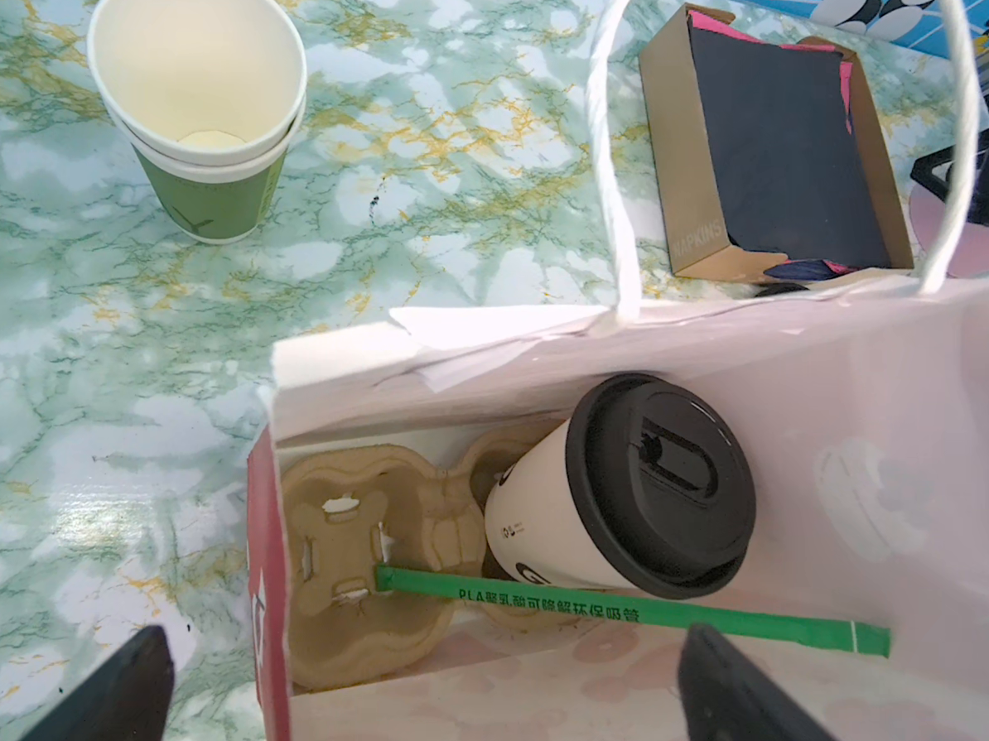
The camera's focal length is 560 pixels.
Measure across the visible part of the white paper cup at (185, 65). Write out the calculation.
Real span: about 9.2 cm
Endpoints: (89, 65), (306, 65)
Span in pixels = 306 - 89 = 217 px
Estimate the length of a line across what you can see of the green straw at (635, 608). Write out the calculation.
Real span: about 22.5 cm
Endpoints: (376, 575), (890, 642)
Span in pixels = sqrt((890 - 376)^2 + (642 - 575)^2) = 518 px
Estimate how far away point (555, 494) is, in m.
0.24
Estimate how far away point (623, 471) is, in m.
0.21
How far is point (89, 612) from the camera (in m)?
0.29
